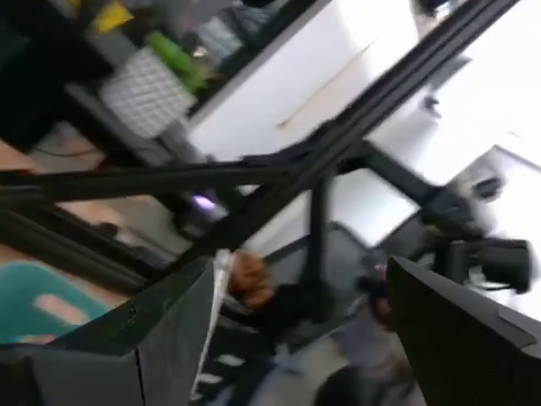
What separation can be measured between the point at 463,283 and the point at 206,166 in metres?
0.424

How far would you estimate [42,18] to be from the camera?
0.579 meters

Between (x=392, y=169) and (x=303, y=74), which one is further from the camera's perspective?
(x=303, y=74)

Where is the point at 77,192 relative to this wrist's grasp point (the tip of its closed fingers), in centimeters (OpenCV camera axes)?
(-17.7, -3.0, 20.6)

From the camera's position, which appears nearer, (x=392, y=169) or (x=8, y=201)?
(x=8, y=201)

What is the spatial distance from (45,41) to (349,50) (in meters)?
2.966

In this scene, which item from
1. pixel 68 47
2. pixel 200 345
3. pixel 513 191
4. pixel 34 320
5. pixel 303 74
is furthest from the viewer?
pixel 303 74

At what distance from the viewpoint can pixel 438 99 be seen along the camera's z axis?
2.968 m

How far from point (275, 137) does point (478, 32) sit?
2.739 metres

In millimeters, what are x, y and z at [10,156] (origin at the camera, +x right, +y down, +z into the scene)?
(-300, -54, 414)

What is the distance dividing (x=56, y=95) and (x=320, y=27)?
2976mm

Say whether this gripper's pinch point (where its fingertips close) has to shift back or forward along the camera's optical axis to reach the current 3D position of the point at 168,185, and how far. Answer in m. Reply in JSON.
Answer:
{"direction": "forward", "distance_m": 0.241}

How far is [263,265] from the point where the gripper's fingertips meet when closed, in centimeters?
127.6

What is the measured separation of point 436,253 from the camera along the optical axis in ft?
1.875

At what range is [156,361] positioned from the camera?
0.064 m

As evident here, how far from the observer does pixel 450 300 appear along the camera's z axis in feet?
0.250

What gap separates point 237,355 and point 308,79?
289.4 cm

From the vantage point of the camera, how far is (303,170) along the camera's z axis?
1.325ft

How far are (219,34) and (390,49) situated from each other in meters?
1.498

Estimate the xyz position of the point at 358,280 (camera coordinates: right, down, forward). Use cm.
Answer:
(16.5, 14.4, 68.2)

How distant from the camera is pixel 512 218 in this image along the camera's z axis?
2528 millimetres

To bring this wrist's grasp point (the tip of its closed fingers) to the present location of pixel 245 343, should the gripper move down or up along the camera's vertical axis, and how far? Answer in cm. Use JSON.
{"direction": "down", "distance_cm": 20.3}

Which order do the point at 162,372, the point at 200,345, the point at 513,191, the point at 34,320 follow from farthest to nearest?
the point at 513,191 → the point at 34,320 → the point at 200,345 → the point at 162,372

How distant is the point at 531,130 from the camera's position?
2.570m

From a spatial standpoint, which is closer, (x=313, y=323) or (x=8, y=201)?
(x=8, y=201)

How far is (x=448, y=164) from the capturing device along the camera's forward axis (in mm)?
2851

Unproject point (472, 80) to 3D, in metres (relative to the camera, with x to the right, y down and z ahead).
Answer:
(1.574, -0.951, 2.852)
